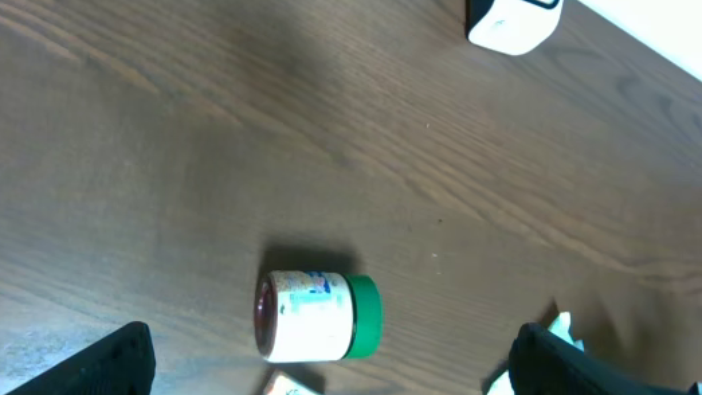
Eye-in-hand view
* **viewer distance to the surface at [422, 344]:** 42.1 cm.
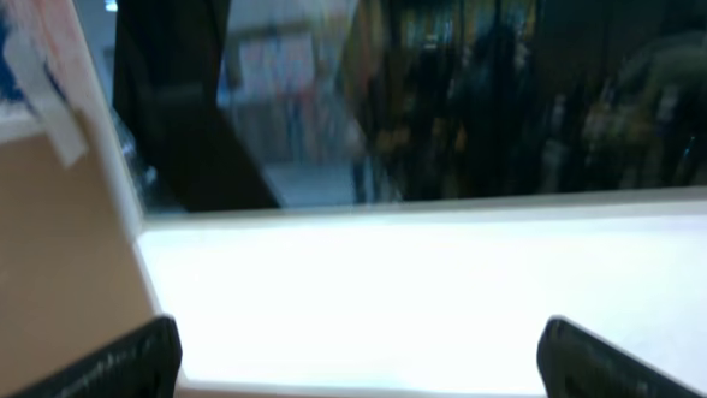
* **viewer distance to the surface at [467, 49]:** 62.8 cm.
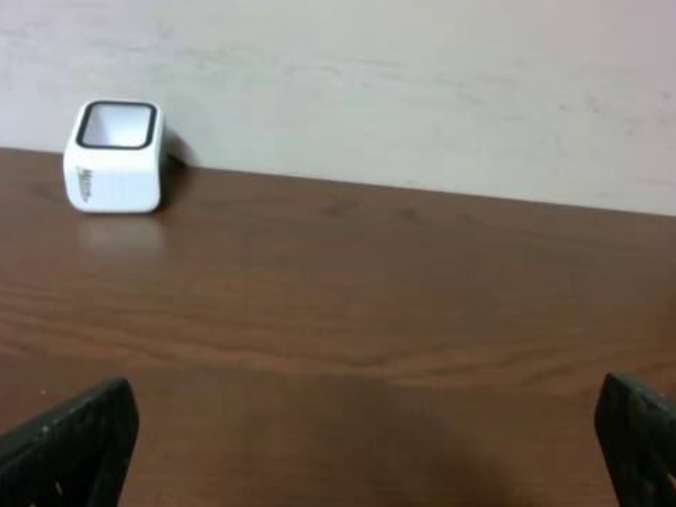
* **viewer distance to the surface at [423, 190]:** 58.8 cm.
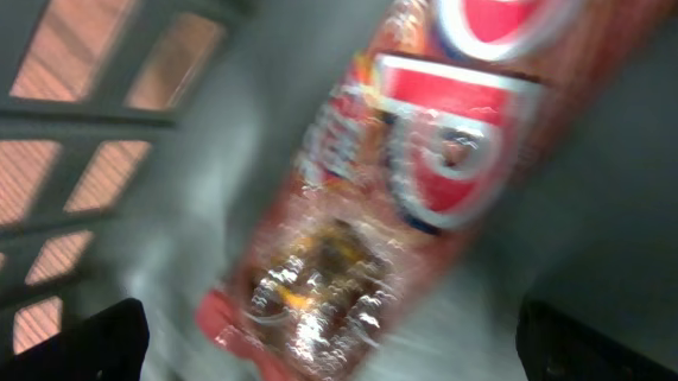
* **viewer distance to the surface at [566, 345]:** 7.9 cm.
